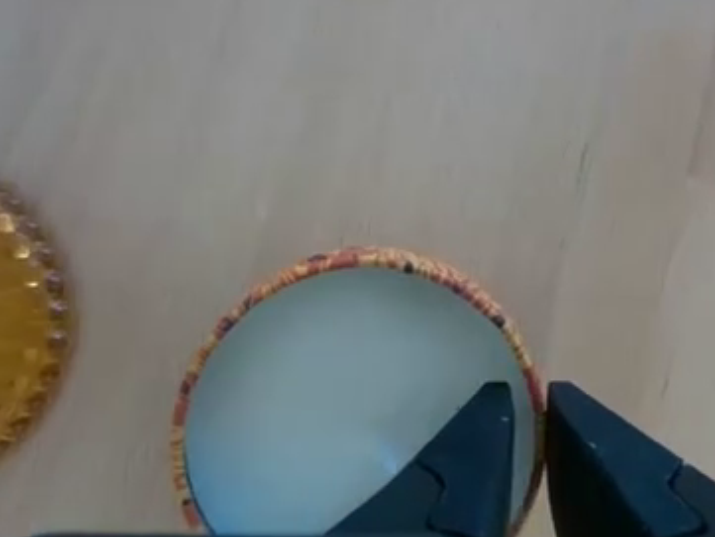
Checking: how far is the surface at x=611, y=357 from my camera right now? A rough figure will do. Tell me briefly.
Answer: The range from the camera to the surface at x=611, y=357 is 11in.
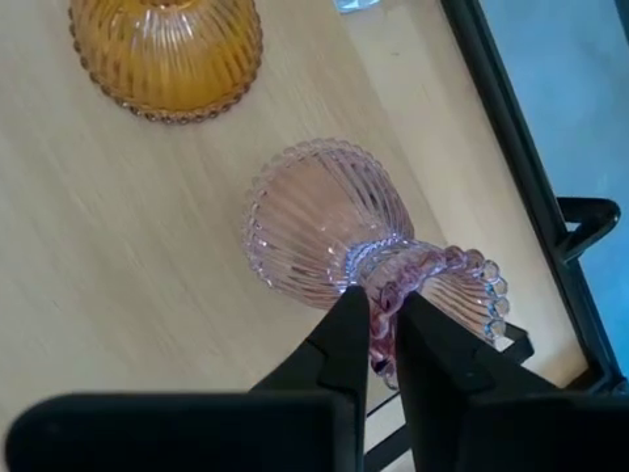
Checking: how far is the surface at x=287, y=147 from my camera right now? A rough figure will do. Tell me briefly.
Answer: The range from the camera to the surface at x=287, y=147 is 7in.
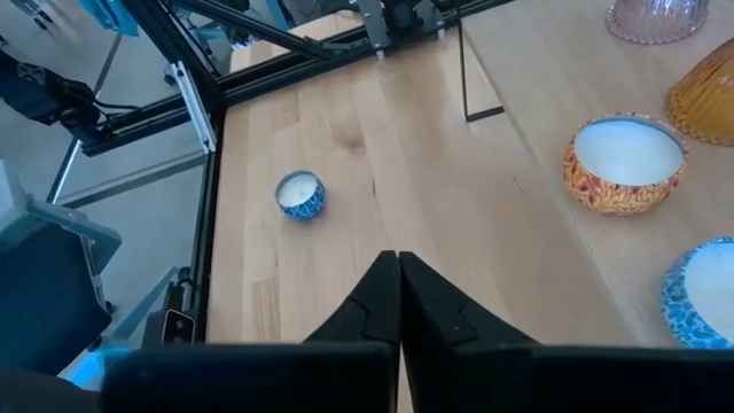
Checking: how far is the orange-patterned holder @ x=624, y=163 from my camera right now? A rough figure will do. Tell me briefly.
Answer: The range from the camera to the orange-patterned holder @ x=624, y=163 is 9in.
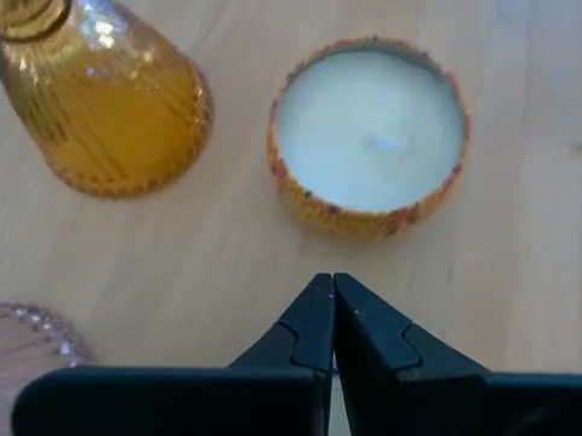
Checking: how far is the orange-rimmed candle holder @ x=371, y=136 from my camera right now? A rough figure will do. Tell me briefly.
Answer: The range from the camera to the orange-rimmed candle holder @ x=371, y=136 is 5in.
